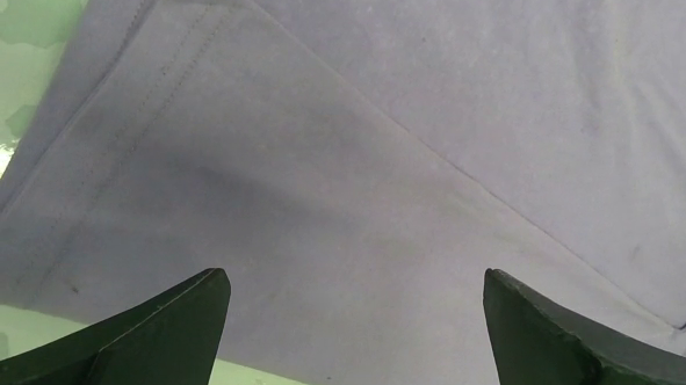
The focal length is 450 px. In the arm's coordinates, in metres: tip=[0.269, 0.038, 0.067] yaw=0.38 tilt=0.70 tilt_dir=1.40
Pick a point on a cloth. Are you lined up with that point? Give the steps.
Cloth: pixel (356, 116)
Where the gripper would land if it went straight down: (304, 226)
Offset right in the picture ≈ 0.024 m
Offset up in the picture ≈ 0.047 m
Picture right, in the arm's axes = (cos(yaw), sin(yaw)) = (cos(0.38), sin(0.38)) = (0.929, 0.371)
Picture up, in the arm's axes = (-sin(yaw), cos(yaw)) = (-0.371, 0.929)
Move = offset right × picture right + offset up × picture up = 0.024 × (0.929, 0.371) + 0.047 × (-0.371, 0.929) = (0.005, 0.053) m
New position = tip + move = (0.269, 0.038) + (0.005, 0.053) = (0.274, 0.091) m
Distance to move = √(0.005² + 0.053²) = 0.053 m
Lined up (within 0.02 m)? 0.053 ≥ 0.02, so no
